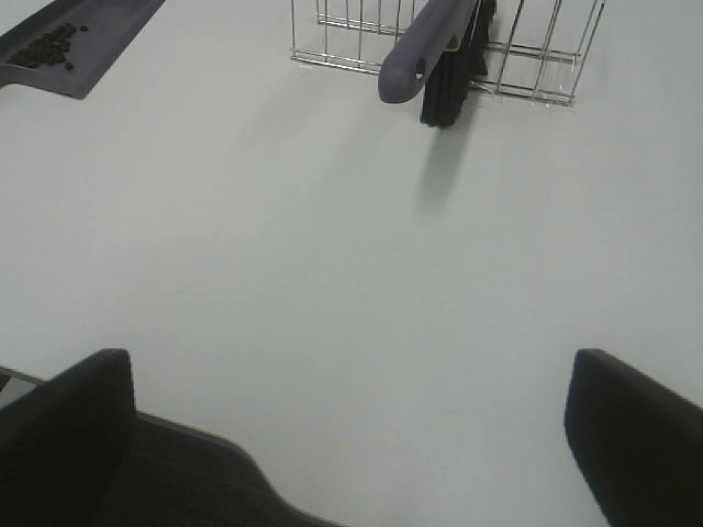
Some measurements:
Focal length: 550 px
<question>What's the camera's distance to the spot at <62, 388> (inches)? Reply in plain English.</question>
<answer>It's roughly 3.8 inches from the lens.</answer>
<question>Who's farther from the camera here, the spot at <514, 313> or the spot at <197, 37>? Reply in plain English.</question>
<answer>the spot at <197, 37></answer>
<question>Pick the farther one: the spot at <194, 413> or the spot at <680, 100>. Reply in plain English.</question>
<answer>The spot at <680, 100> sits farther back.</answer>
<question>Please report the distance between the lens and the spot at <540, 80>. Measure in inches. Reply in plain English.</question>
<answer>I'd estimate 23.1 inches.</answer>
<question>Please report the distance between the lens and the spot at <495, 29>. Measure in inches. Reply in plain English.</question>
<answer>Estimated at 25.6 inches.</answer>
<question>The spot at <680, 100> is how far from the spot at <495, 29> (inches)? Reply in plain English.</question>
<answer>Close to 8.4 inches.</answer>
<question>The spot at <540, 80> and the spot at <197, 37>: distance (inches)? Reply in plain English.</question>
<answer>Somewhere around 15.1 inches.</answer>
